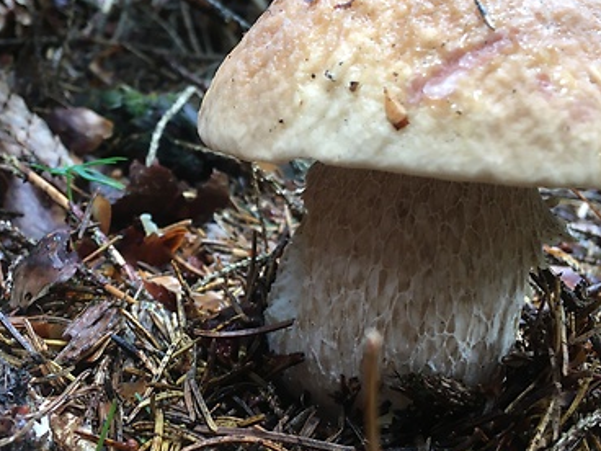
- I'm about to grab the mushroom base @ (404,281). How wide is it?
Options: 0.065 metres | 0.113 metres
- 0.065 metres
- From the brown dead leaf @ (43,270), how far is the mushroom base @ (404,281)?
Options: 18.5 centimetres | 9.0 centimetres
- 9.0 centimetres
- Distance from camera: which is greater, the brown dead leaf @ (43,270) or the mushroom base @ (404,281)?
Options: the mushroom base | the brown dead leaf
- the brown dead leaf
